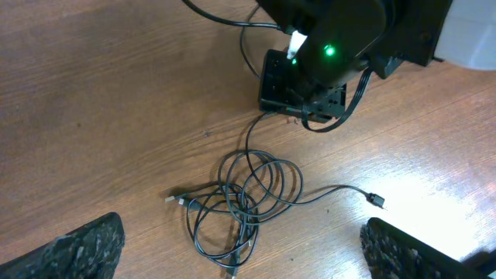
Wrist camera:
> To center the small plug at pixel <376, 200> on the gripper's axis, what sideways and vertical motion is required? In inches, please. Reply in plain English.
To line the gripper up with the small plug at pixel <376, 200> in its own frame, it should move 7.8 in to the right and 7.2 in down.
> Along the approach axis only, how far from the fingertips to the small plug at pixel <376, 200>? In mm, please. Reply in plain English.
The forward distance from the fingertips along the tool axis to the small plug at pixel <376, 200> is 236 mm.
